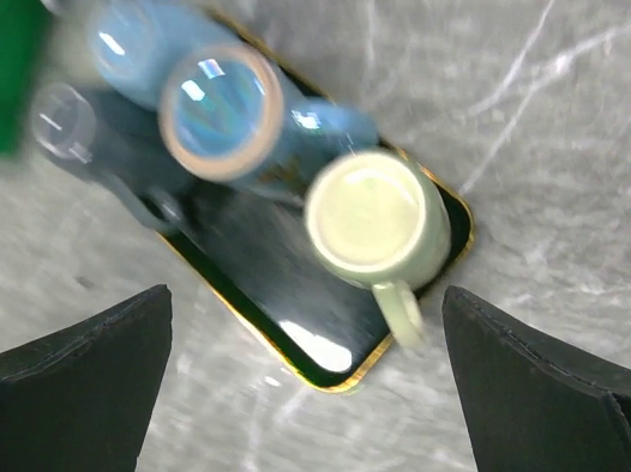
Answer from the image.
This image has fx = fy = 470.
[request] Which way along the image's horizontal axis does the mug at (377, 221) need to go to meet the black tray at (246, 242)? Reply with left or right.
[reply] Left
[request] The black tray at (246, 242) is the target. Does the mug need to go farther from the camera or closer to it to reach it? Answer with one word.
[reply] Farther
